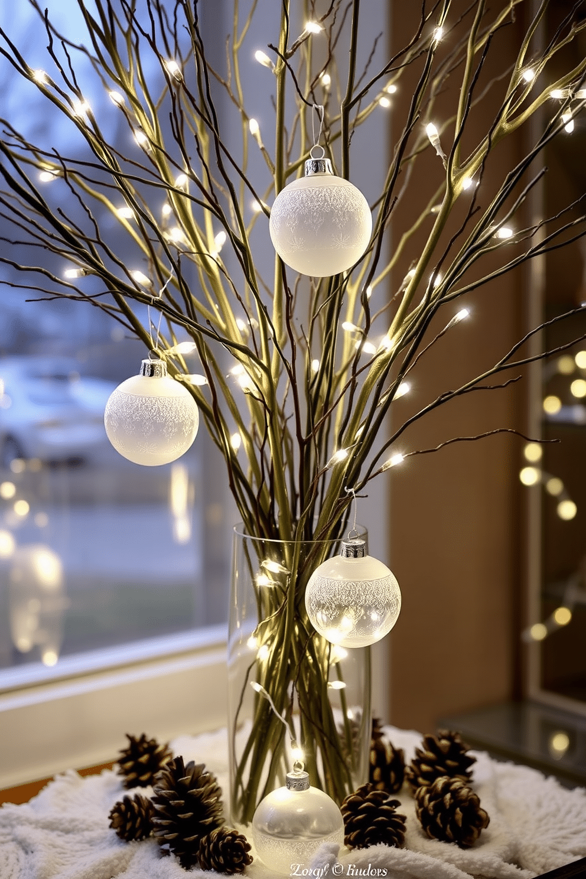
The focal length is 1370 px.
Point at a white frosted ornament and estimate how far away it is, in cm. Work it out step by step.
Pixel: (320, 221)
Edges: (319, 147), (321, 277)
Apparent size = √((321 − 319)² + (277 − 147)²) = 130 px
Real size ≈ 8.1 cm
Depth = focal length × real size / apparent size = 1370 × 8.1 / 130 = 85.4 cm
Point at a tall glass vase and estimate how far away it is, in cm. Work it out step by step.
Pixel: (288, 680)
Edges: (272, 540), (312, 783)
Apparent size = √((312 − 272)² + (783 − 540)²) = 246 px
Real size ≈ 17.6 cm
Depth = focal length × real size / apparent size = 1370 × 17.6 / 246 = 98.0 cm
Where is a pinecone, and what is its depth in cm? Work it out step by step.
Pixel: (185, 808)
Edges: (182, 757), (184, 866)
Apparent size = √((184 − 182)² + (866 − 757)²) = 109 px
Real size ≈ 7.8 cm
Depth = focal length × real size / apparent size = 1370 × 7.8 / 109 = 98.0 cm
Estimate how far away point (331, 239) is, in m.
0.848
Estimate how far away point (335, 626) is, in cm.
88.0
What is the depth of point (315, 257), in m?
0.854
